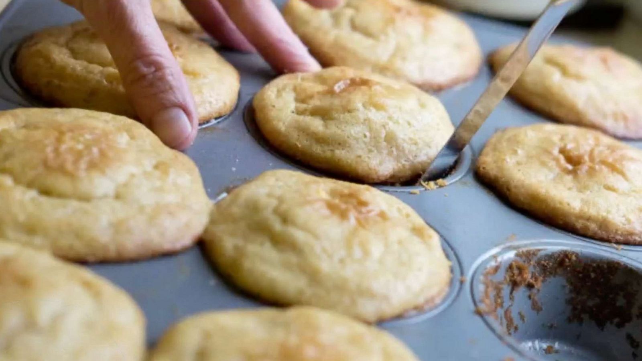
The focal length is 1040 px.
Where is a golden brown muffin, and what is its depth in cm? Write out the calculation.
Pixel: (328, 247)
Endpoints: (210, 220), (449, 274)
Span in the image = √((449 - 210)² + (274 - 220)²) = 245 px
True span ≈ 7.4 cm
Depth = focal length · true span / span in the image = 1040 · 7.4 / 245 = 31.4 cm
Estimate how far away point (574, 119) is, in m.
0.45
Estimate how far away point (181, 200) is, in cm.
32.1
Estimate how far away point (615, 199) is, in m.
0.38
